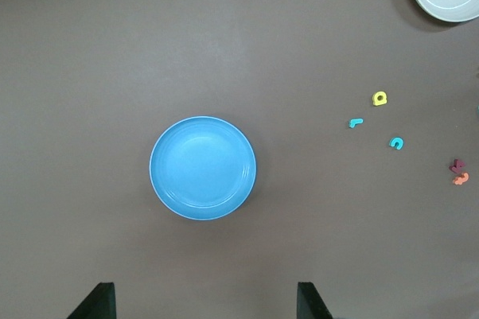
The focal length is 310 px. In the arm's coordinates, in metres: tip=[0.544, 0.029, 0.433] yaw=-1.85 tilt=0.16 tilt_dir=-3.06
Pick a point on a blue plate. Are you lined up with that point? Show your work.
Blue plate: pixel (202, 158)
Where the gripper would land: (208, 151)
Error right in the image ≈ -0.012 m
Error up in the image ≈ -0.013 m
Image right, in the arm's axes = (cos(yaw), sin(yaw)) = (cos(-1.85), sin(-1.85)) = (-0.276, -0.961)
Image up, in the arm's axes = (-sin(yaw), cos(yaw)) = (0.961, -0.276)
Move = error right × image right + error up × image up = -0.012 × (-0.276, -0.961) + (-0.013) × (0.961, -0.276) = (-0.009, 0.015) m
New position = tip + move = (0.544, 0.029) + (-0.009, 0.015) = (0.535, 0.044) m
Length of the move = √((-0.009)² + 0.015²) = 0.017 m
Lined up (within 0.02 m)? 0.017 < 0.02, so yes
